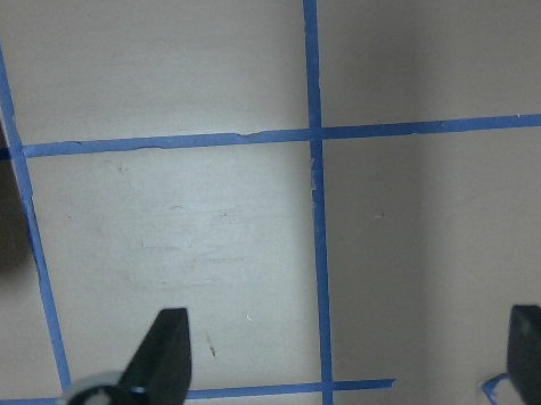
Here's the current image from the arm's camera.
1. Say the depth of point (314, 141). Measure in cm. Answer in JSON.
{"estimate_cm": 42.6}
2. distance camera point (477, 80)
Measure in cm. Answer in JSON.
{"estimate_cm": 40.4}
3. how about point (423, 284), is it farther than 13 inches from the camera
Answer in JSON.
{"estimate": true}
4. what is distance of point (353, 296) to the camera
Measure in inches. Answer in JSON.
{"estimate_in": 18.4}
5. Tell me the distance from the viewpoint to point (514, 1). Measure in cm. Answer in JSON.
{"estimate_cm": 38.5}
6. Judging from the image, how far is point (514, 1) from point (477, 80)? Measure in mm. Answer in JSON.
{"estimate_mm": 62}
